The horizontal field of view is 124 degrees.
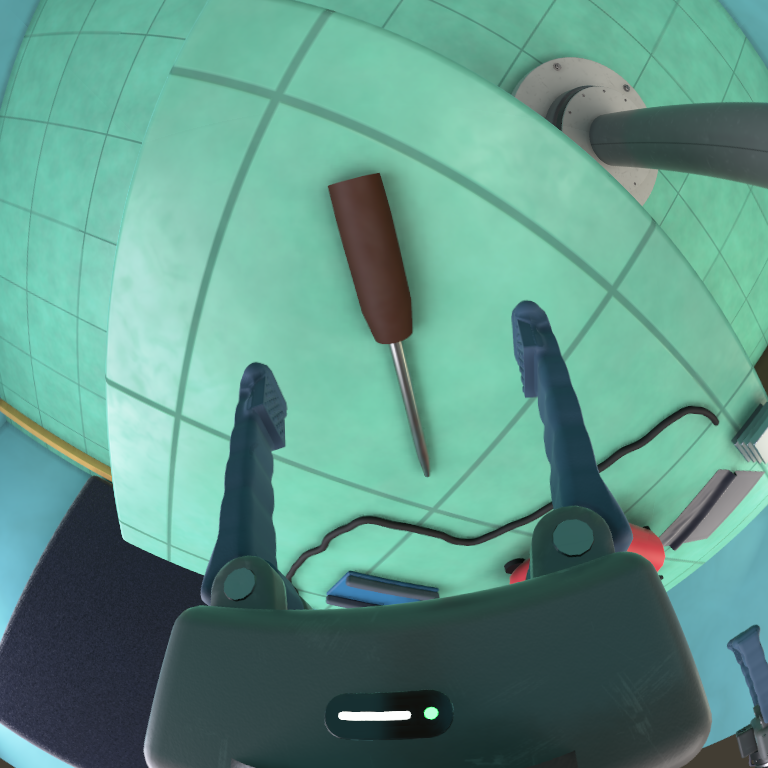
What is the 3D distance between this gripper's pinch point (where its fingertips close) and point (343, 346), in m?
0.113

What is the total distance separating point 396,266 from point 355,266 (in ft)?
0.090

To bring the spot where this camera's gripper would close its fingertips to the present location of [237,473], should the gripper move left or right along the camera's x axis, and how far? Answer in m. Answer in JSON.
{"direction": "left", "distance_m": 0.054}

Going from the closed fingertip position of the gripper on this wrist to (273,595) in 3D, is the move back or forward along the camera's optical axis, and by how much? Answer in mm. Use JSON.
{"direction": "back", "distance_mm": 108}

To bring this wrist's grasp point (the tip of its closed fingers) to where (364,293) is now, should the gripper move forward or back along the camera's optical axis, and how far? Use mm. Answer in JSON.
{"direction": "forward", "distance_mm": 63}

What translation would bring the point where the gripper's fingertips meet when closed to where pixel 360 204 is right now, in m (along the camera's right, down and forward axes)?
(-0.019, -0.099, 0.027)

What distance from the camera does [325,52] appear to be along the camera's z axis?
6.37 inches

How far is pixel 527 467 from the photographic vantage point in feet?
1.185

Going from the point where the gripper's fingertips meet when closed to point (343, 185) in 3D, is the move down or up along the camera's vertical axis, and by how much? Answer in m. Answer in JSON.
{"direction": "up", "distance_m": 0.111}

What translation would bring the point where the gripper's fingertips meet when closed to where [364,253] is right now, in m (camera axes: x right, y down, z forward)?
(-0.017, -0.072, 0.044)

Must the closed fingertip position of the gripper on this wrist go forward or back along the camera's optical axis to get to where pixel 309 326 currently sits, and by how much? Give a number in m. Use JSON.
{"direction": "forward", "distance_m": 0.096}

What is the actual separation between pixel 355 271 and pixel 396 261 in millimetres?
29

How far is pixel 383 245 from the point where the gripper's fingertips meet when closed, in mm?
88

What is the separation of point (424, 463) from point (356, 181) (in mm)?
255

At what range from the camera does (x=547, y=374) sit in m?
0.116

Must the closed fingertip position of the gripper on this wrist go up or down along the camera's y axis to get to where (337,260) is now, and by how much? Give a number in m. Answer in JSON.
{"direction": "up", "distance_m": 0.076}

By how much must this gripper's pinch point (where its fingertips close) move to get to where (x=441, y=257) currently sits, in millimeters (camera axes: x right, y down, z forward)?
(37, -78, 68)

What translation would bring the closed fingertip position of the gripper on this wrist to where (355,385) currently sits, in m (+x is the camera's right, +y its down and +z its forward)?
(-0.028, 0.014, 0.126)

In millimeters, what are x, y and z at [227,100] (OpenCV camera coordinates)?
(-109, -197, 176)

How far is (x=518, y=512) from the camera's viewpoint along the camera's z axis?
405 millimetres
